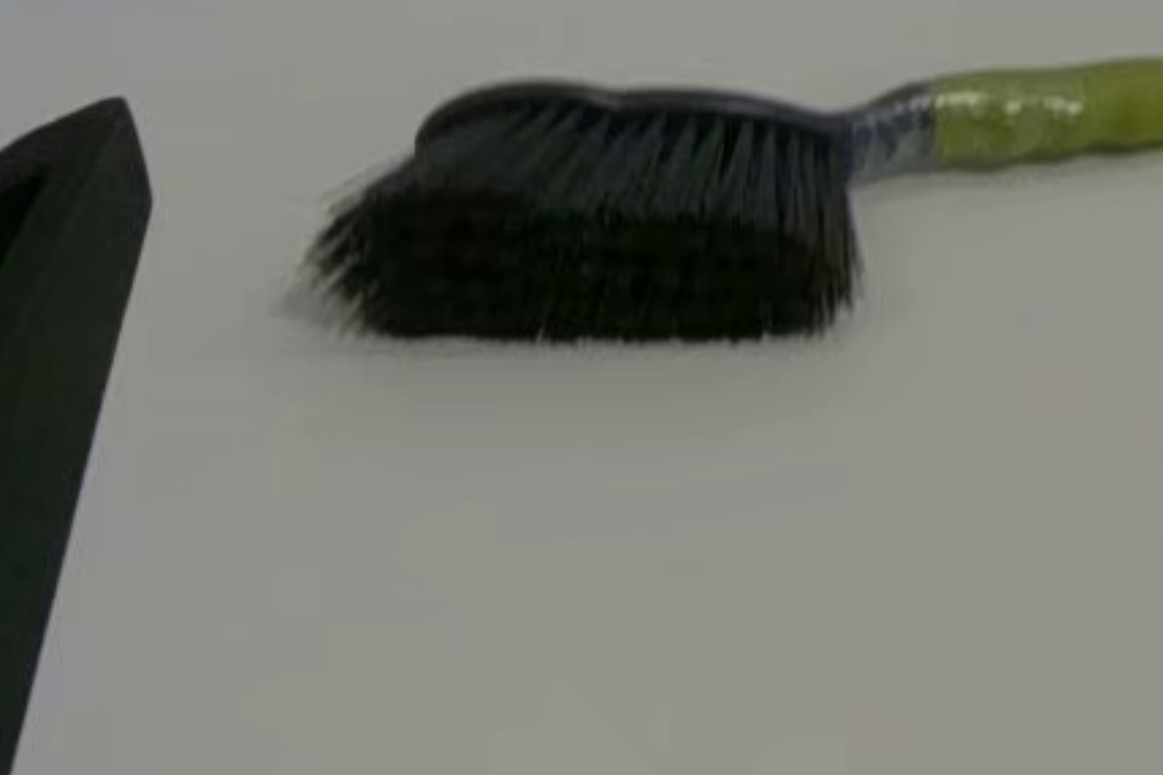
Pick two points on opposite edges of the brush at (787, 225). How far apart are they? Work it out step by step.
True size ≈ 7.0 cm
Edges: (783, 105), (791, 332)
Size in pixels = sqrt((791 - 783)^2 + (332 - 105)^2) = 227 px
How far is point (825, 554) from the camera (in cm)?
44.2
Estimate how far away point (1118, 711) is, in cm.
40.1
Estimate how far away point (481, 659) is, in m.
0.418
